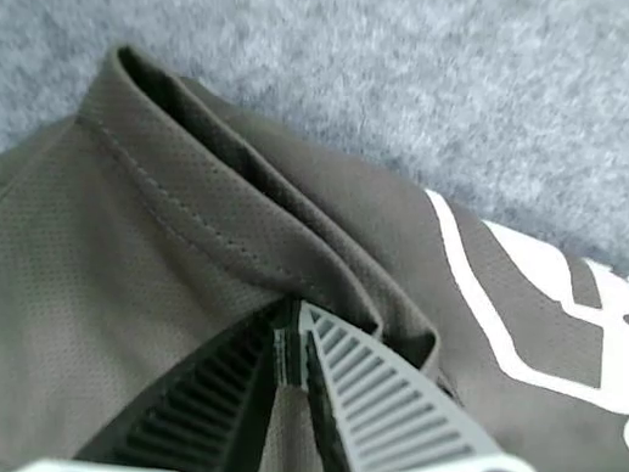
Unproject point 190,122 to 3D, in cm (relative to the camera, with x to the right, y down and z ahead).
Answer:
(-3.0, -2.8, 13.5)

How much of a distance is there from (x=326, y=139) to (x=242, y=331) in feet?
0.201

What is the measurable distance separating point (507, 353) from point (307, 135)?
3.05 inches

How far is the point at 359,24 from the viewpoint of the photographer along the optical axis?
14.9cm

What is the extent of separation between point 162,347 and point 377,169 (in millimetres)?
70

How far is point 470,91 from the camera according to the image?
6.01 inches

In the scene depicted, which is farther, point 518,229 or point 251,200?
point 518,229

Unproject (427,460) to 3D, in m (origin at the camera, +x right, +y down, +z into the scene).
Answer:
(0.016, 0.032, 0.080)

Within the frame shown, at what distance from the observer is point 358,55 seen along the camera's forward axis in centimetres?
14.9

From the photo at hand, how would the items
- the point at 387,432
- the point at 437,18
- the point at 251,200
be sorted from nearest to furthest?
the point at 387,432, the point at 251,200, the point at 437,18

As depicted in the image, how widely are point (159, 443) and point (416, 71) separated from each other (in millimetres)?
114

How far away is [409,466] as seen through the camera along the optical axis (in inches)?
3.11

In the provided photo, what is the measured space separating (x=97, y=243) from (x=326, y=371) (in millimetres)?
70

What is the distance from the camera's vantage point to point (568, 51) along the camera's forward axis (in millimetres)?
154

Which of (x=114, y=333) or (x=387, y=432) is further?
(x=114, y=333)

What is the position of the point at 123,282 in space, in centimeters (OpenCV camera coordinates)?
(-4.8, 1.2, 13.8)

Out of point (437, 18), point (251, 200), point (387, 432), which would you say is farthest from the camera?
point (437, 18)

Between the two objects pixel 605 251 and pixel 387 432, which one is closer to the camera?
pixel 387 432

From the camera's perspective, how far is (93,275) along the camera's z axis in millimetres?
137

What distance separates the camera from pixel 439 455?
80mm

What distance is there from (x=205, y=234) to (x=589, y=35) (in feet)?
0.393

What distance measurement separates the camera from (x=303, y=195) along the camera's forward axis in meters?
0.137

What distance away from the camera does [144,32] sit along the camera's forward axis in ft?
0.478
